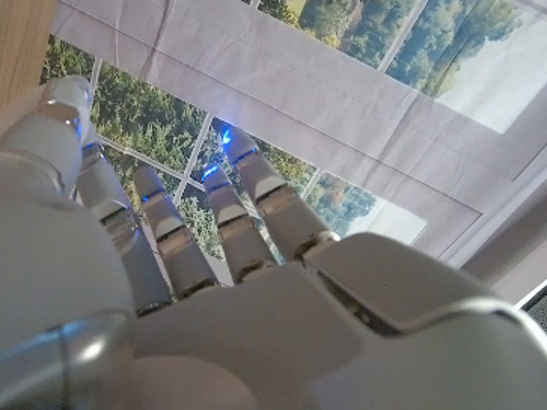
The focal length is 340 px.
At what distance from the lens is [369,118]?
55.0 centimetres

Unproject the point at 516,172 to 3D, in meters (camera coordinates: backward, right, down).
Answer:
(-0.591, 0.341, -0.043)

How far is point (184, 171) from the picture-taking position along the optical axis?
0.569 metres

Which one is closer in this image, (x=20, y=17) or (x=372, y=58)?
(x=20, y=17)

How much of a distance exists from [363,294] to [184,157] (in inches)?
20.62

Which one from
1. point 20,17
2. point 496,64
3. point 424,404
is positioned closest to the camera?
point 424,404

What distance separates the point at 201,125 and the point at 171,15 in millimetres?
154

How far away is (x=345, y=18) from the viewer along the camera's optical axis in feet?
1.625

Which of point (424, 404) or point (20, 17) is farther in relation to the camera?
point (20, 17)

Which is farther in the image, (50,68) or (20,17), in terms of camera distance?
(50,68)

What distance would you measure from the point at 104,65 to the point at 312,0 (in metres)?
0.319

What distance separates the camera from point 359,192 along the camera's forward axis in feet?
1.964

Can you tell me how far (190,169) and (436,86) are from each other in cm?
37.5

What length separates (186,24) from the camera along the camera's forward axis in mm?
482

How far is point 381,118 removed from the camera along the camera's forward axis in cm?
55.1

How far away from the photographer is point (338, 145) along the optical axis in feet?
1.854

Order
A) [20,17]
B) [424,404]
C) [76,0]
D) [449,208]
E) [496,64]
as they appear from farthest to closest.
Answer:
[449,208] → [496,64] → [76,0] → [20,17] → [424,404]

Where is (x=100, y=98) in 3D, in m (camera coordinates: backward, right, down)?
(-0.513, -0.288, -0.164)

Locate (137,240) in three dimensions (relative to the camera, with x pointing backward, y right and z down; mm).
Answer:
(-115, -50, 12)

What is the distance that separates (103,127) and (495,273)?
693mm

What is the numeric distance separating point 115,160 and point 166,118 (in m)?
0.121

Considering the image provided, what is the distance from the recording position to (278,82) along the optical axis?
1.710 ft

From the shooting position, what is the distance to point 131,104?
52.0cm
